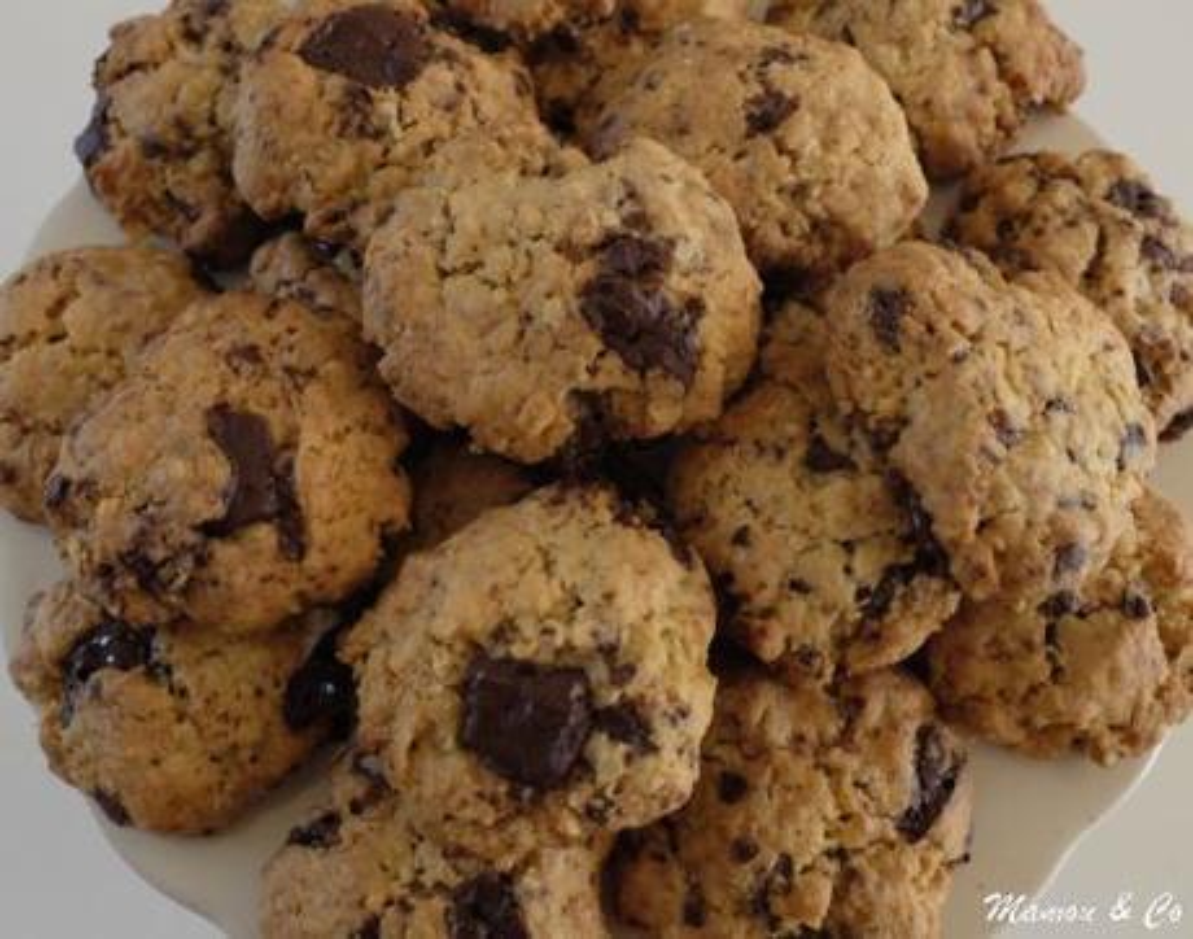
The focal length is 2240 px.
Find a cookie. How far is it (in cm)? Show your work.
Position in the image: (564, 307)
Edges: (366, 317), (755, 291)
Size in the image = √((755 − 366)² + (317 − 291)²) = 390 px
True size ≈ 6.6 cm
Depth = focal length × true size ÷ size in the image = 2240 × 6.6 ÷ 390 = 37.9 cm
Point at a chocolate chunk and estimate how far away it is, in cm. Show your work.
Position in the image: (255, 481)
Edges: (224, 405), (291, 558)
Size in the image = √((291 − 224)² + (558 − 405)²) = 167 px
True size ≈ 2.9 cm
Depth = focal length × true size ÷ size in the image = 2240 × 2.9 ÷ 167 = 38.9 cm
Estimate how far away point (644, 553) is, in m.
0.37
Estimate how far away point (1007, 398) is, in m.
0.37
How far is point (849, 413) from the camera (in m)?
0.38
